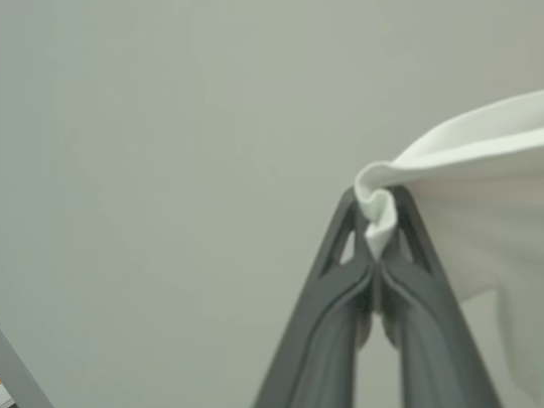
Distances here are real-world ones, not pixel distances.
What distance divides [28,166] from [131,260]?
10.2 centimetres

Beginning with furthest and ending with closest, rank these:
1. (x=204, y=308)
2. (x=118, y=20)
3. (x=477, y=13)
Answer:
(x=204, y=308) → (x=118, y=20) → (x=477, y=13)

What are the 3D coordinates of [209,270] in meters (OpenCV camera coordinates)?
(-0.047, 0.050, 0.392)

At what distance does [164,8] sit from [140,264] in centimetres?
18.9

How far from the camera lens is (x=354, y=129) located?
364mm

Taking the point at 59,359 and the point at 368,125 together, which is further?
the point at 59,359

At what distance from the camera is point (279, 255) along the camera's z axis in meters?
0.397

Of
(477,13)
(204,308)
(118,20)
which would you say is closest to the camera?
(477,13)

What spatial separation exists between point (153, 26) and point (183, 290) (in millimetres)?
197

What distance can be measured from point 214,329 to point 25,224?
0.162 metres

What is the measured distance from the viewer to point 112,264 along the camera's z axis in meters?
0.393

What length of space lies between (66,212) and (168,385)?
15.7 cm

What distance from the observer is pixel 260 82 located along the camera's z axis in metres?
0.357

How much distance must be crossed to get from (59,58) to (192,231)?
156 mm

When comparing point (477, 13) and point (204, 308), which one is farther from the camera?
point (204, 308)

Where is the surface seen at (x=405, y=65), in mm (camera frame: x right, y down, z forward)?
(97, -102, 345)

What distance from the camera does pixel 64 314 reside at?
0.408 meters

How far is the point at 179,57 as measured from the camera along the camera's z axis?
36.5cm

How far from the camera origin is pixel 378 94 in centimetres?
35.4

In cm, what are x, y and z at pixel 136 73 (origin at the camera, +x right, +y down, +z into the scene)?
(-9.7, -9.6, 36.9)

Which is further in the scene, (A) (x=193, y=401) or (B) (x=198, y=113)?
(A) (x=193, y=401)

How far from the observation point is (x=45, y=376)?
42.9 cm

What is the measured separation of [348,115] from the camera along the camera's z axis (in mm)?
361
